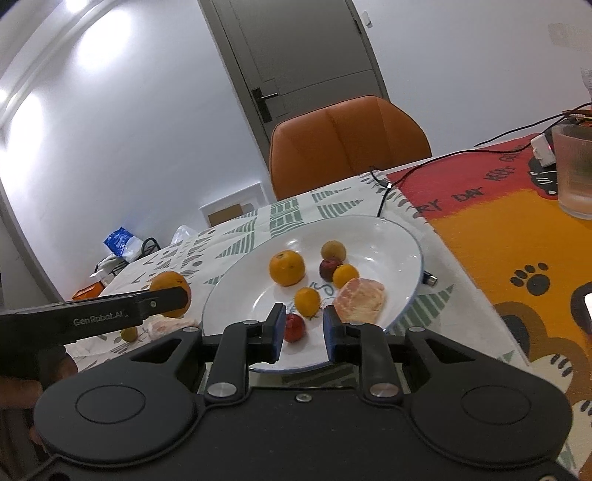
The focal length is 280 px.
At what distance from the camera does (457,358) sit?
6.9cm

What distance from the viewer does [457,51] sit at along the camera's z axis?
663 millimetres

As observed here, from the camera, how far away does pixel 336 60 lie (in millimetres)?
1384

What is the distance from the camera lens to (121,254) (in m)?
1.643

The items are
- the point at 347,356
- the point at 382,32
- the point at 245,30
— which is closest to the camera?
the point at 347,356

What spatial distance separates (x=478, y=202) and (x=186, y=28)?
6.096 ft

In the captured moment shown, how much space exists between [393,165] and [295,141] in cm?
29.5

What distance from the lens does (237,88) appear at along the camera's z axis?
4.719 ft

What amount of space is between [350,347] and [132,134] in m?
2.000

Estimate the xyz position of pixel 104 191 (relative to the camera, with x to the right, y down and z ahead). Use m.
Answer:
(-1.510, -0.399, 1.657)

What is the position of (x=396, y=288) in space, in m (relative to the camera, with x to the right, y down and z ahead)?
(0.073, 0.035, 0.211)

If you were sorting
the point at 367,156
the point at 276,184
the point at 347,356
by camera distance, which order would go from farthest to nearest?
the point at 367,156
the point at 276,184
the point at 347,356

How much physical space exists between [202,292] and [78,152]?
2106 millimetres

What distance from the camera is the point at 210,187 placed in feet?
5.610

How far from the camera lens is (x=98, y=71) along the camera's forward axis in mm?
1245

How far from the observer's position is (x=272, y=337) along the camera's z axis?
94mm

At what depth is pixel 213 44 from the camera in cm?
129.2

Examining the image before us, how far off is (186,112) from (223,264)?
151.8 cm

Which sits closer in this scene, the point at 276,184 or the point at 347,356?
the point at 347,356

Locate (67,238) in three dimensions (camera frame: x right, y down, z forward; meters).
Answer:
(-2.119, -0.056, 1.787)

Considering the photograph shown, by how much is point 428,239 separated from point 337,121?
2.047 feet

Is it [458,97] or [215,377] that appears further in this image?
[458,97]

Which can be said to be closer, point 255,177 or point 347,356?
point 347,356
